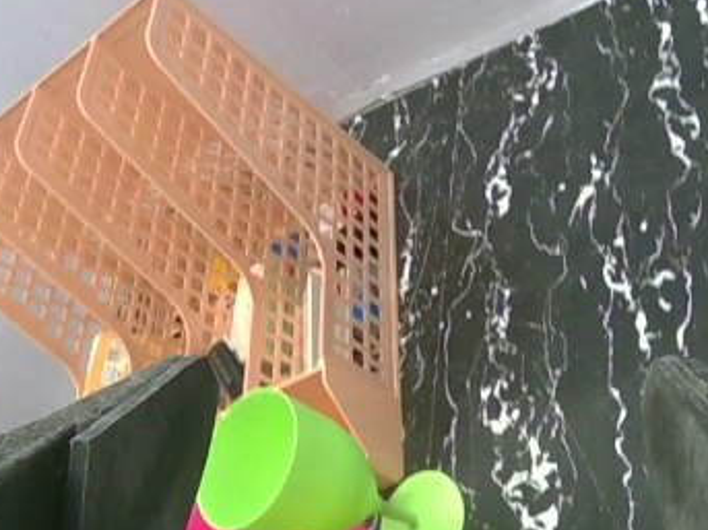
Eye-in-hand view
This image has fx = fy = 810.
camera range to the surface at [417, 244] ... 723 millimetres
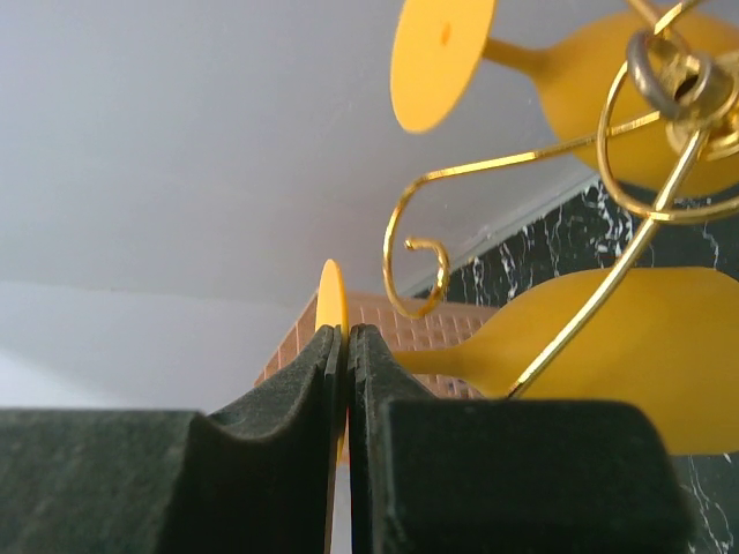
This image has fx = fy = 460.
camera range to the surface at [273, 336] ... 936 millimetres
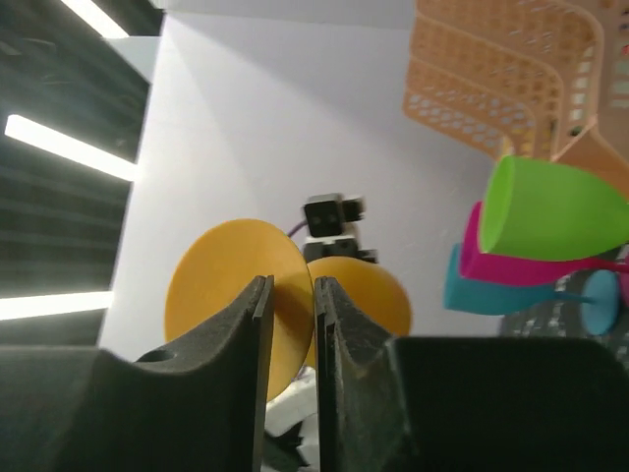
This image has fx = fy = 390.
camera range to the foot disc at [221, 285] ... 151 millimetres
